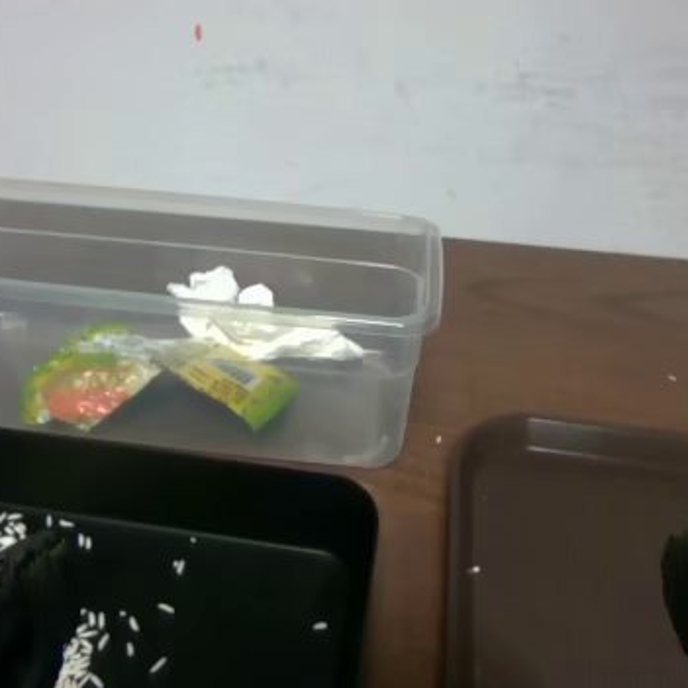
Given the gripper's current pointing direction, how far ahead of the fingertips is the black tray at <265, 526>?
It's 6.0 inches.
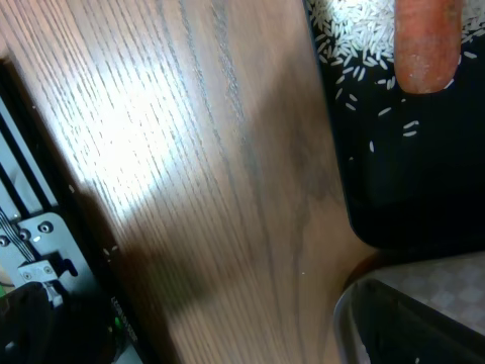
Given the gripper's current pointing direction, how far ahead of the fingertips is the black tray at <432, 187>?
It's 4.4 inches.
